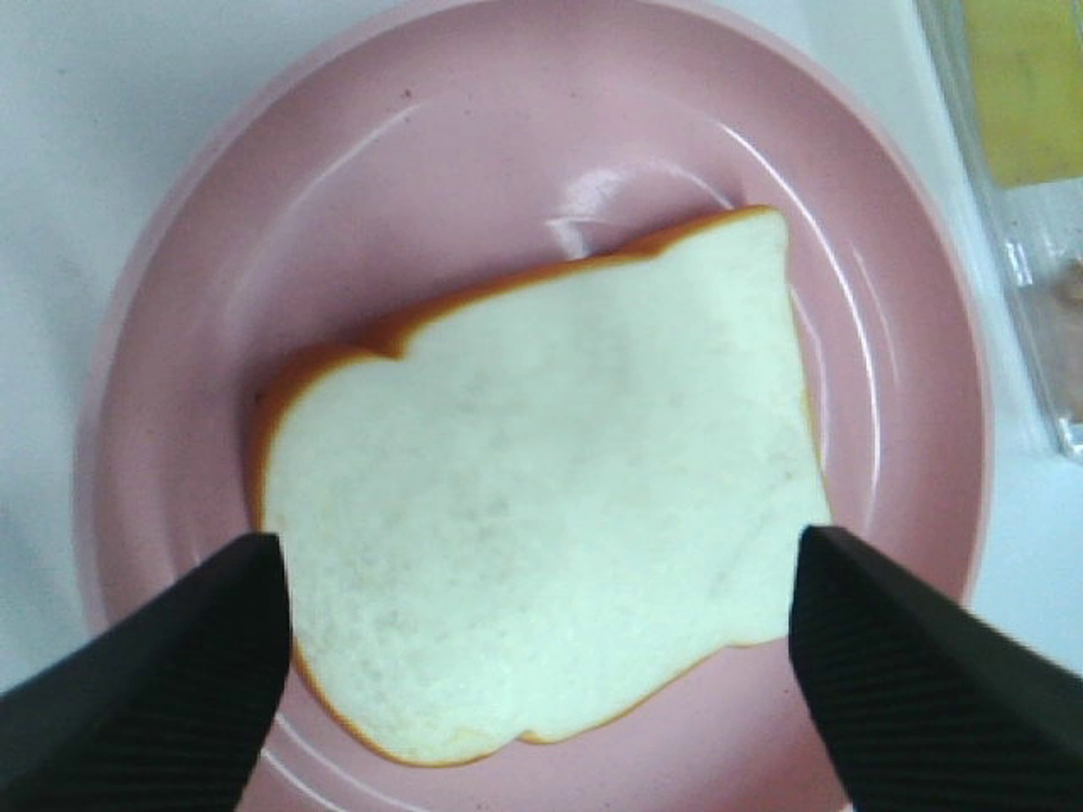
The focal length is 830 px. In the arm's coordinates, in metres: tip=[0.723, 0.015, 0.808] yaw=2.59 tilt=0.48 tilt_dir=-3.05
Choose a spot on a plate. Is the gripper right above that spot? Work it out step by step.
Plate: at (452, 144)
Spot straight below the gripper: (436, 507)
Gap right in the picture ≈ 0.009 m
Gap up in the picture ≈ 0.075 m
Picture right, in the arm's axes = (cos(yaw), sin(yaw)) = (cos(2.59), sin(2.59)) = (-0.852, 0.524)
Picture up, in the arm's axes = (-sin(yaw), cos(yaw)) = (-0.524, -0.852)
Move = gap right × picture right + gap up × picture up = 0.009 × (-0.852, 0.524) + 0.075 × (-0.524, -0.852) = (-0.047, -0.059) m
New position = tip + move = (0.723, 0.015) + (-0.047, -0.059) = (0.676, -0.044) m
Distance to move = √((-0.047)² + (-0.059)²) = 0.075 m
Lined up (within 0.02 m)? 0.075 ≥ 0.02, so no
